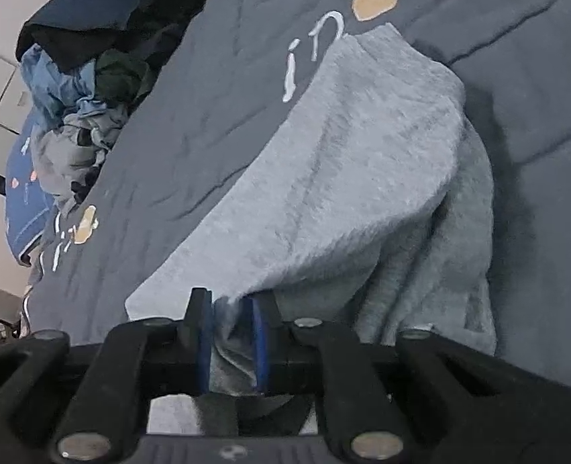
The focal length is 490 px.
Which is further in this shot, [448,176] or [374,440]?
[448,176]

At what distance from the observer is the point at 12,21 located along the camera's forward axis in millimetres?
2009

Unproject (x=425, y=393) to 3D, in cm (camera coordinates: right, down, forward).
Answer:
(2.3, 2.7, 7.8)

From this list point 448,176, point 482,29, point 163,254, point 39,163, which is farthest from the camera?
point 39,163

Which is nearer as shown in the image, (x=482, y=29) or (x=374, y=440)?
(x=374, y=440)

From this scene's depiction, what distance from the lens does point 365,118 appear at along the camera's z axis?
269 mm

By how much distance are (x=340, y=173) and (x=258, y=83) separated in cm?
23.0

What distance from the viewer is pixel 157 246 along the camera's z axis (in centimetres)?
48.4

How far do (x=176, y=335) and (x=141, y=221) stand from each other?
455 millimetres

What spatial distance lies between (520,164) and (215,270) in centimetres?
20.9

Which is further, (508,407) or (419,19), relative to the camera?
(419,19)

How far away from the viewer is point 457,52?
0.28 meters

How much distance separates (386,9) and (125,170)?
1.448ft

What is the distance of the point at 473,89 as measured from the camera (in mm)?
260

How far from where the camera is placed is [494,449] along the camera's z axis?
0.06 meters

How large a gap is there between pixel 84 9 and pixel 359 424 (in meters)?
0.81

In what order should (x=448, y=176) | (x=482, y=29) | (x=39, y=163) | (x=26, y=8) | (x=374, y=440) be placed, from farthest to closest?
(x=26, y=8) → (x=39, y=163) → (x=482, y=29) → (x=448, y=176) → (x=374, y=440)

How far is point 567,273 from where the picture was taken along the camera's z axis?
185mm

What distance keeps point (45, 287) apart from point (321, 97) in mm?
658

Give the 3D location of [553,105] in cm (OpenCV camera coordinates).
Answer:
(13.4, -5.8, 21.5)

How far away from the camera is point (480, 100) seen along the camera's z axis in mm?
254

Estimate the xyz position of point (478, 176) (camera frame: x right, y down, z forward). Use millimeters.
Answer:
(86, -22, 209)

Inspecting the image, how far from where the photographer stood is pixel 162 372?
0.09 meters
